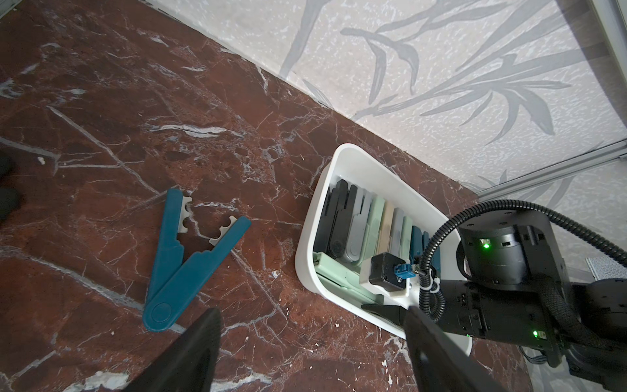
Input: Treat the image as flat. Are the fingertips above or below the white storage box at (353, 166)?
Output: Below
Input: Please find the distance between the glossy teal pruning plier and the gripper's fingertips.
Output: ~197 mm
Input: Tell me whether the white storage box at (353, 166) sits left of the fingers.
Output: No
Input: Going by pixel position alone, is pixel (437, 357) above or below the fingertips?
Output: Below
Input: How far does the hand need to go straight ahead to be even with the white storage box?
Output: ~326 mm
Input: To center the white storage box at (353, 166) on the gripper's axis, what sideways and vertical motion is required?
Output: 78 mm to the right and 54 mm down
